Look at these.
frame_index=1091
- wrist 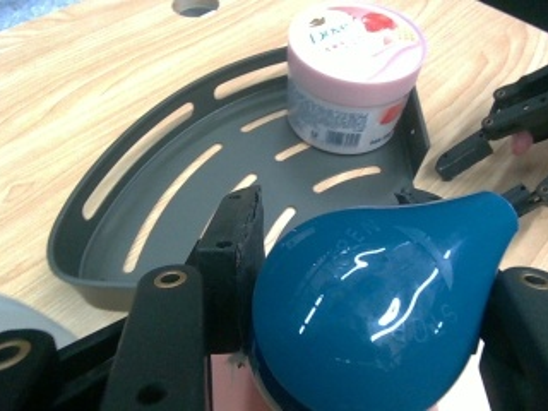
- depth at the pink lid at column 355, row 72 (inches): 9.2
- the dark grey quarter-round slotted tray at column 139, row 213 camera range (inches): 10.2
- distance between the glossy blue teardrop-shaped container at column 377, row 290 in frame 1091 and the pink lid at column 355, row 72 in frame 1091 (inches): 7.7
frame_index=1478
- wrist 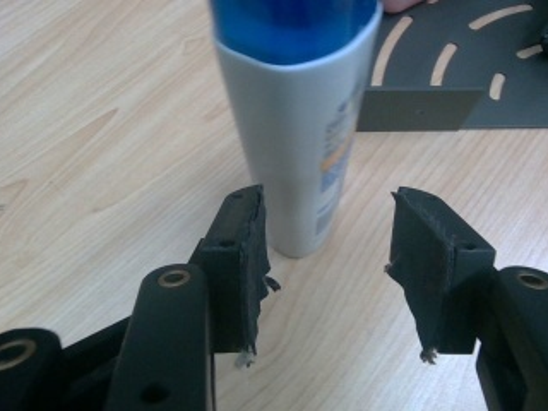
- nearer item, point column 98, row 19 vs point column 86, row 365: point column 86, row 365
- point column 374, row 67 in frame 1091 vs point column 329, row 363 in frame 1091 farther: point column 374, row 67 in frame 1091
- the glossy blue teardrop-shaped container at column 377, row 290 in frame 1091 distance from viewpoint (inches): 2.8
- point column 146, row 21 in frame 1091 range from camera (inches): 15.1
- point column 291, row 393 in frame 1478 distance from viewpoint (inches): 7.2
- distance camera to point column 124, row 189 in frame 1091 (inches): 10.5
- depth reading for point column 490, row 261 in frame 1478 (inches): 2.8
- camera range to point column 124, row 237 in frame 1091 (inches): 9.8
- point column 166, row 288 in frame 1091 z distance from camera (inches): 2.8
